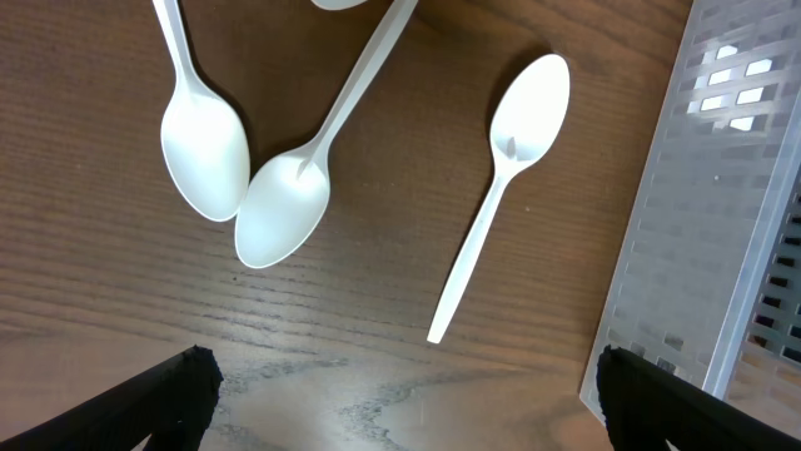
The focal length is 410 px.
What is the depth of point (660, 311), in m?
0.213
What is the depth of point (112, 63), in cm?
18.4
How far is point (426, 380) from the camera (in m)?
0.239
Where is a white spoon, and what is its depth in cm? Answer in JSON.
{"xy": [532, 108], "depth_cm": 21.8}
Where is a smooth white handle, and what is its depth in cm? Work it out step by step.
Position in the image: (473, 242)
Edge pixels: (432, 341), (502, 177)
Span in pixels = sqrt((502 - 432)**2 + (341 - 177)**2) = 178 px
Actual span ~ 10.2 cm
Distance = focal length * actual span / span in pixels = 410 * 10.2 / 178 = 23.5 cm
